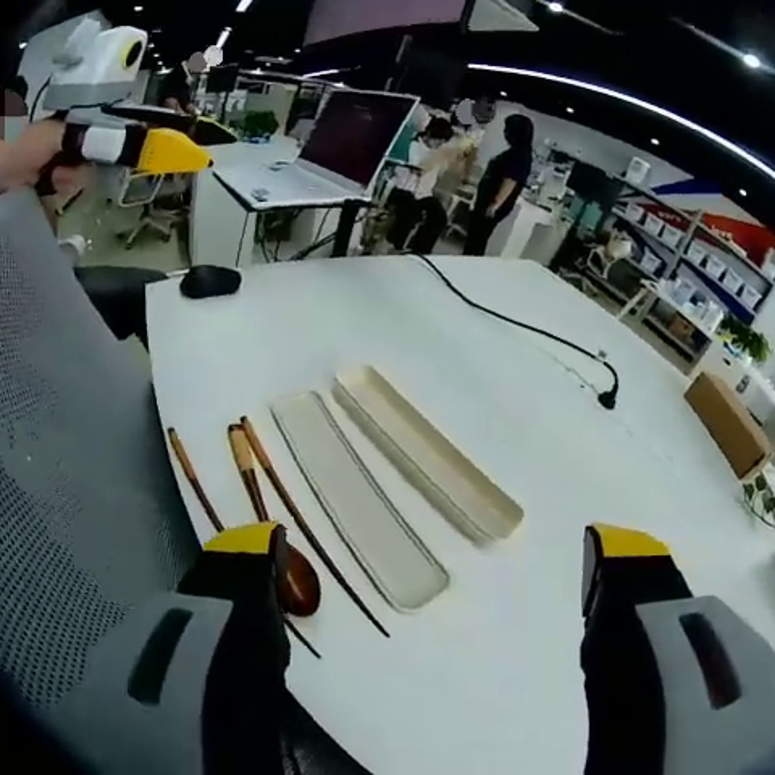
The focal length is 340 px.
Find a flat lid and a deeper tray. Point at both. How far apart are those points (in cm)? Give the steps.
Flat lid: pixel (352, 504), depth ~ 27.9 cm
Deeper tray: pixel (427, 454), depth ~ 34.4 cm
Gap in the image plane ~ 7.2 cm
Depth gap = 34.4 - 27.9 = 6.5 cm
Total distance = sqrt(gap in the image plane**2 + depth gap**2) = sqrt(7.2**2 + 6.5**2) = 9.7 cm
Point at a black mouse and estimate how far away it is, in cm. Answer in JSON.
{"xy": [212, 281], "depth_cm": 42.4}
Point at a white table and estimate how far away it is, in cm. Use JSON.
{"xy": [570, 485], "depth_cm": 37.9}
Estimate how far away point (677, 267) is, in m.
4.185
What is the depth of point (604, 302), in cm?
448.8
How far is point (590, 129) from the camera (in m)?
4.716
